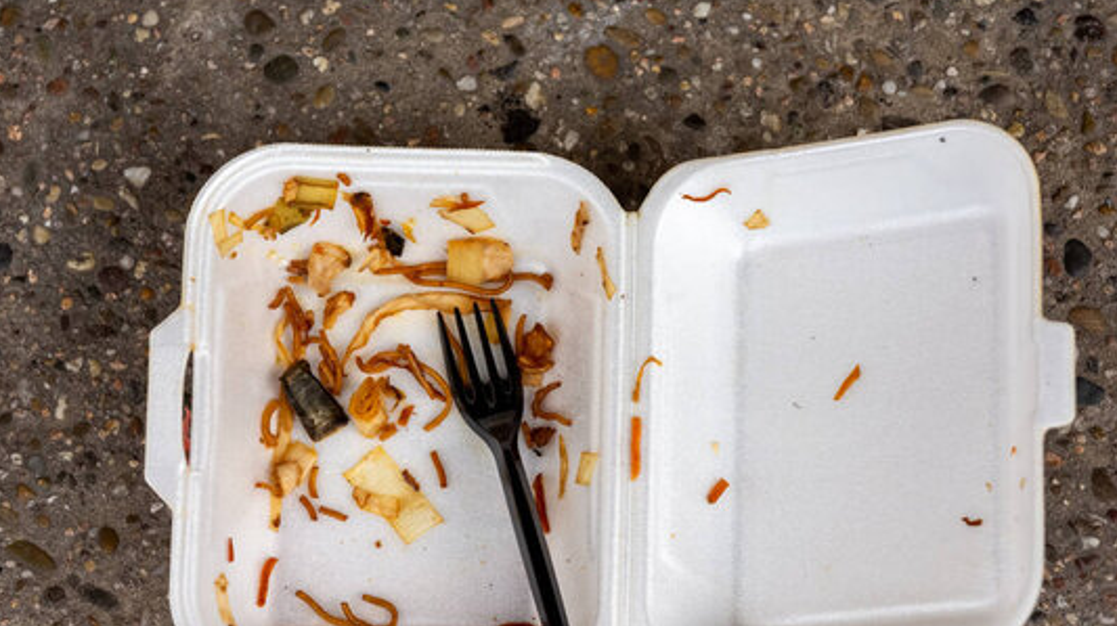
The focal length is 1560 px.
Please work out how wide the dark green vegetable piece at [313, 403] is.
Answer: Somewhere near 1.4 centimetres.
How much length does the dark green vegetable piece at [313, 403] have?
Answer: 2.9 centimetres end to end.
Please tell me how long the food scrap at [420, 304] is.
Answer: That's around 6.5 centimetres.
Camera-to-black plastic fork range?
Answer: 58.1 centimetres.
